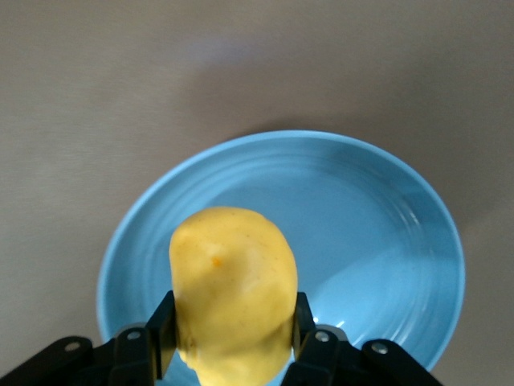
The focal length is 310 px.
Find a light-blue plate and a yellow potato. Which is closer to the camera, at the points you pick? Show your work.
Light-blue plate: pixel (370, 232), depth ≈ 18.2 cm
Yellow potato: pixel (234, 277), depth ≈ 13.3 cm
Comparison: 13.3 < 18.2
Closer to the camera: yellow potato
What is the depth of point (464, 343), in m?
0.219
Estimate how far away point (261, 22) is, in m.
0.154
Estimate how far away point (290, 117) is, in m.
0.168
